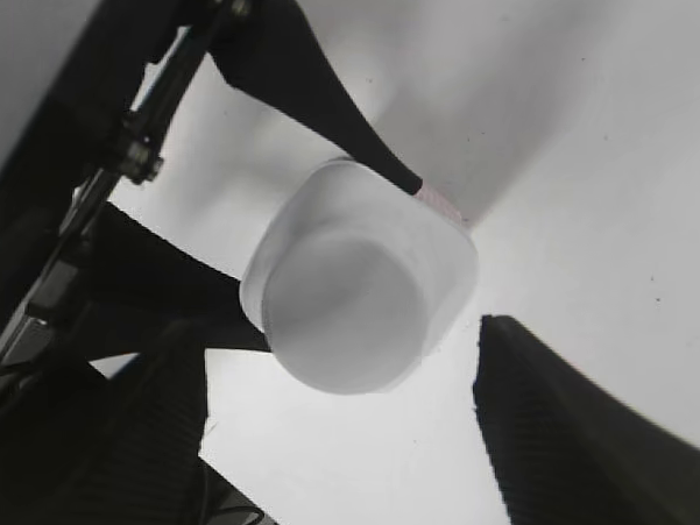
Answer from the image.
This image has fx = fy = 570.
farther from camera (point 169,333 vs point 567,45): point 567,45
spatial distance the cap near 344,312 to point 169,333 (m): 0.042
nearest pick (point 309,86, point 478,182): point 309,86
distance camera to point 400,252 (m): 0.134
the cap near 344,312 depth (from camera) (m): 0.135
measured depth of point 481,498 (m): 0.276
point 403,492 camera range (m): 0.283
